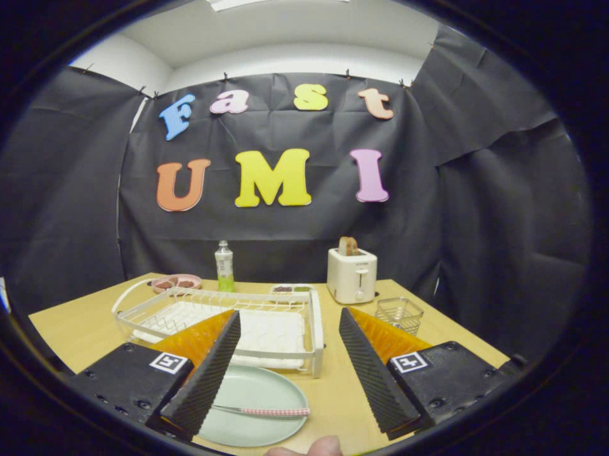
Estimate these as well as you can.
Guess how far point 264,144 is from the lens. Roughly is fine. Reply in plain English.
Point 264,144 appears at a camera distance of 909 mm.
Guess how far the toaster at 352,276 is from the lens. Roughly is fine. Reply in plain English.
The toaster at 352,276 appears at a camera distance of 578 mm.
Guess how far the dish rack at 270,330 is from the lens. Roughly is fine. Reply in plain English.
The dish rack at 270,330 appears at a camera distance of 411 mm.
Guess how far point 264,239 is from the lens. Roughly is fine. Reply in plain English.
Point 264,239 appears at a camera distance of 892 mm.
